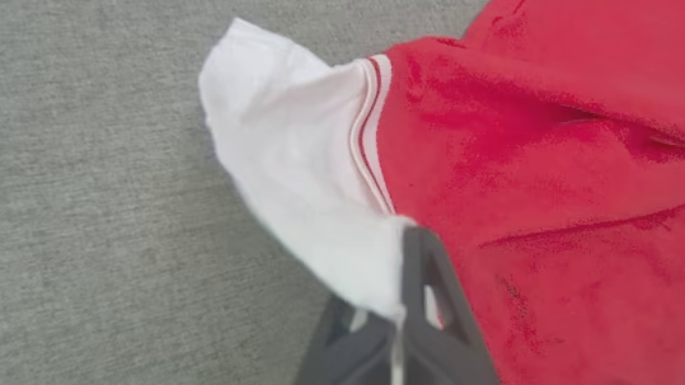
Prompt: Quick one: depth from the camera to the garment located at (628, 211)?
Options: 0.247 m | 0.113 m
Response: 0.247 m

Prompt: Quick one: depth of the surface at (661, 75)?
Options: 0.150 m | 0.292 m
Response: 0.292 m

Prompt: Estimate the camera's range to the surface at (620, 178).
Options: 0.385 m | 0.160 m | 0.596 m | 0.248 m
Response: 0.248 m

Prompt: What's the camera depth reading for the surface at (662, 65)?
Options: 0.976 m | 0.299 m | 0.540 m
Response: 0.299 m

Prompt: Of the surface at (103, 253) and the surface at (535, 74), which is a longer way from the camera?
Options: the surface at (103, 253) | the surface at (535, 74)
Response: the surface at (535, 74)

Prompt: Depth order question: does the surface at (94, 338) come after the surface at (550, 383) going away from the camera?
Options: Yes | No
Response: No

